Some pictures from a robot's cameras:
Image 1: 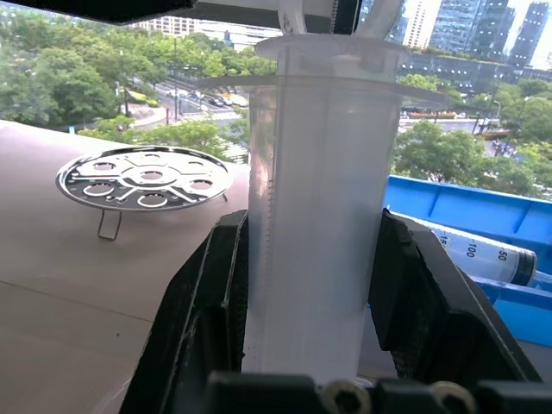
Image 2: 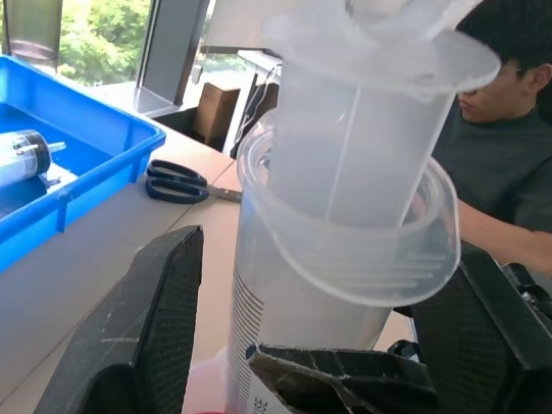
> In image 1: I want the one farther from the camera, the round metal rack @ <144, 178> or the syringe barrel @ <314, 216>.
round metal rack
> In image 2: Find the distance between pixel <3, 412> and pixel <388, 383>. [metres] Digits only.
0.254
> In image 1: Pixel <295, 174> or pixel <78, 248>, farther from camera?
pixel <78, 248>
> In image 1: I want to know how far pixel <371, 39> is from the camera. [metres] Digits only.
0.070
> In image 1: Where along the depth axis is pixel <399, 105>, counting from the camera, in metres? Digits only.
0.076
